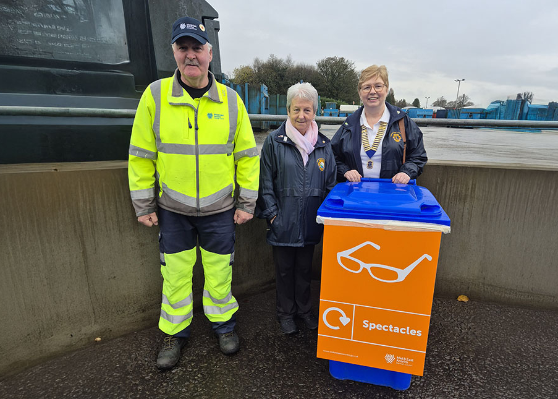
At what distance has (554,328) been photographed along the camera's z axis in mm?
2322

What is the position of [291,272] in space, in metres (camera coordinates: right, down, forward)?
(0.09, 0.50, 2.33)

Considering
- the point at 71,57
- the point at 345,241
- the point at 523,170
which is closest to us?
the point at 345,241

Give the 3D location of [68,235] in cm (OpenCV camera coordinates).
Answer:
(-124, 21, 203)

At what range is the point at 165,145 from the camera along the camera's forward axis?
73.0 inches

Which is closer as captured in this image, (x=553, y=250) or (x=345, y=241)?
(x=345, y=241)

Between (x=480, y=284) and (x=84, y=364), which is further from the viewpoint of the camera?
(x=480, y=284)

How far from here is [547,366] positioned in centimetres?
198

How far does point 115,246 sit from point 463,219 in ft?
8.29

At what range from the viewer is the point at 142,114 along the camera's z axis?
71.9 inches

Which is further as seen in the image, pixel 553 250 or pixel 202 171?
pixel 553 250

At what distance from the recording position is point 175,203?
193 centimetres

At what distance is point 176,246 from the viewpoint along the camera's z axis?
2023mm

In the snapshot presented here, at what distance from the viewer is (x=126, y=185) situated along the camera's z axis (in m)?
2.17

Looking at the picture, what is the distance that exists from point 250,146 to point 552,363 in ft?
7.30

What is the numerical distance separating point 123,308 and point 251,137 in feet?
4.67

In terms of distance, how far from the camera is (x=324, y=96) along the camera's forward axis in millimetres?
40583

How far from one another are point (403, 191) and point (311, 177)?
22.3 inches

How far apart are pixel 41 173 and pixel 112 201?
1.29ft

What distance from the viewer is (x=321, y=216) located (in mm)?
1666

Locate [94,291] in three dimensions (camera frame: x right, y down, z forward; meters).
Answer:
(-1.16, 0.57, 2.16)

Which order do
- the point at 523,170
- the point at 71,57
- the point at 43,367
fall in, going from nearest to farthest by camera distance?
the point at 43,367, the point at 523,170, the point at 71,57

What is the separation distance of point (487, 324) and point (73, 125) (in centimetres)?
338
